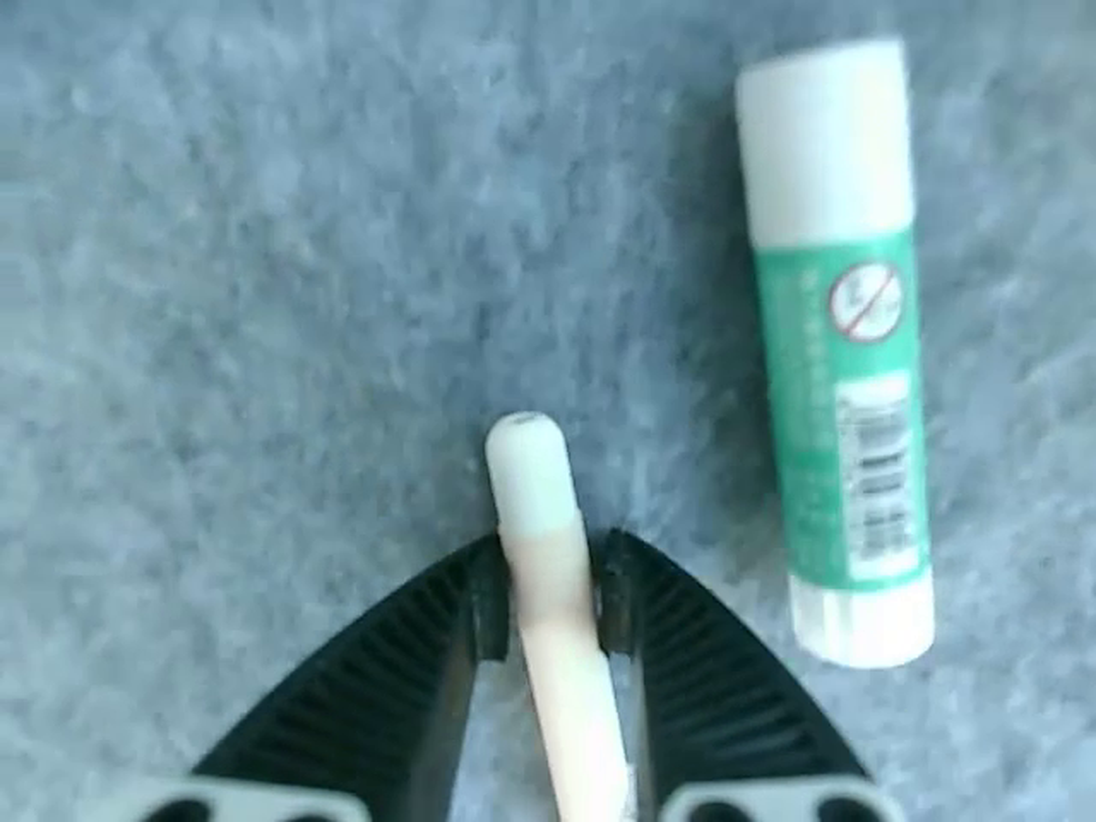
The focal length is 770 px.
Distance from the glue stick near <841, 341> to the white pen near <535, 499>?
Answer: 1.8 inches
